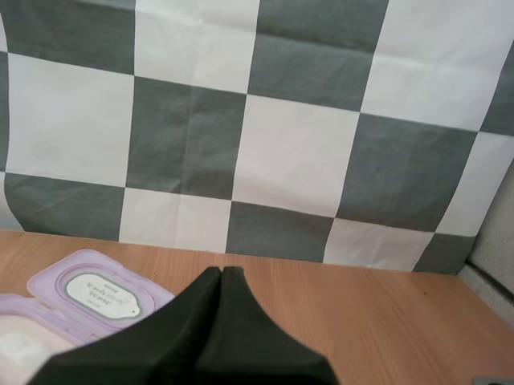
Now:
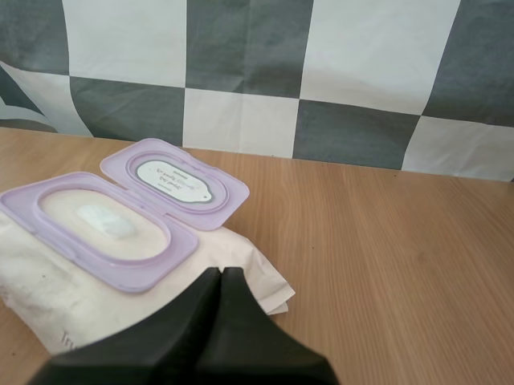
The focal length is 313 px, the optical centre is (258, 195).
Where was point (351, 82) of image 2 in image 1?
[275, 189]
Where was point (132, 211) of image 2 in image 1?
[57, 335]
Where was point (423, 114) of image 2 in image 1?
[336, 217]
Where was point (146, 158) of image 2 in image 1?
[77, 272]
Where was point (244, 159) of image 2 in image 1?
[179, 254]
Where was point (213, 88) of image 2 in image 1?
[152, 189]
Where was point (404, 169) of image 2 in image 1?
[325, 262]
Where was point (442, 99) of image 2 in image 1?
[349, 205]
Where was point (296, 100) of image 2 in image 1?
[229, 202]
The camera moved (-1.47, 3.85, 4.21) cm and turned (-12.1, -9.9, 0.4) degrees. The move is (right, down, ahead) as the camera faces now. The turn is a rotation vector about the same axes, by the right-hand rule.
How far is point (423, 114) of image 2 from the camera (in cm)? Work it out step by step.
Same point in image 1: (336, 217)
Lens distortion: small
With the camera's turn undone = (336, 217) rotated by (12.1, 9.9, -0.4) degrees = (398, 149)
Disparity in y = 149 - 114 = 35 px
Pixels from centre = 149 - 195 = -46 px
Depth = (focal length * move down - pixels from centre * move ahead) / disparity = (313 * 3.85 - (-46) * 4.21) / 35 = (1205.05 - (-193.66)) / 35 = 1398.71 / 35 = 40.0 cm
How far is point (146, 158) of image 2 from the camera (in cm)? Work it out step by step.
Same point in image 1: (77, 272)
Lens distortion: small
With the camera's turn undone = (77, 272) rotated by (12.1, 9.9, -0.4) degrees = (147, 202)
Disparity in y = 202 - 158 = 44 px
Pixels from centre = 202 - 195 = 7 px
Depth = (focal length * move down - pixels from centre * move ahead) / disparity = (313 * 3.85 - 7 * 4.21) / 44 = (1205.05 - 29.47) / 44 = 1175.58 / 44 = 26.7 cm
